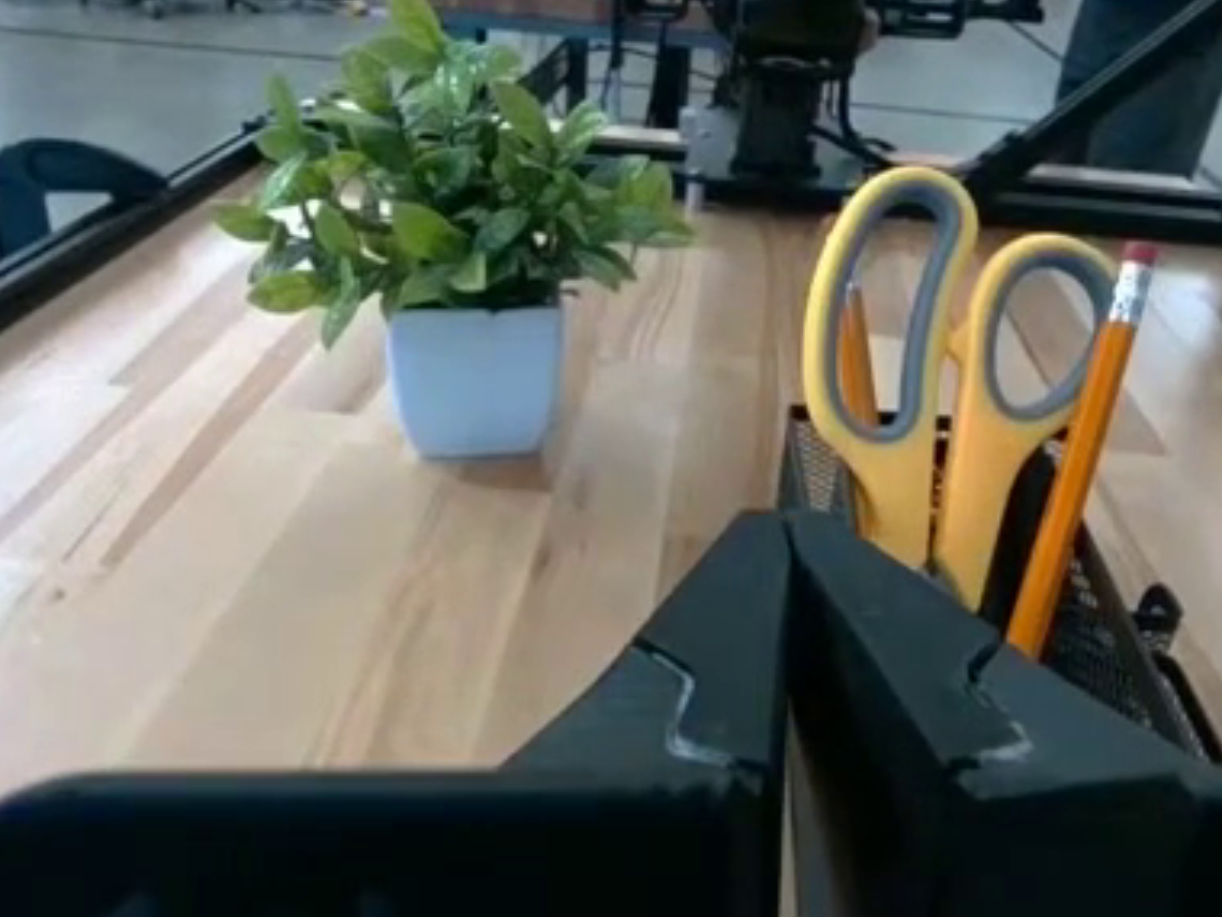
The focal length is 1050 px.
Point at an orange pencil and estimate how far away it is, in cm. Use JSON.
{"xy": [1046, 571], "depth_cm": 22.9}
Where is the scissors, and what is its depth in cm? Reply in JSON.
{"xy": [1004, 426], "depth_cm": 23.4}
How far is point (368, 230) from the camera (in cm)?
35.1
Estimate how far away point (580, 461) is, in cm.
42.1
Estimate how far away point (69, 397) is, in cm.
43.1
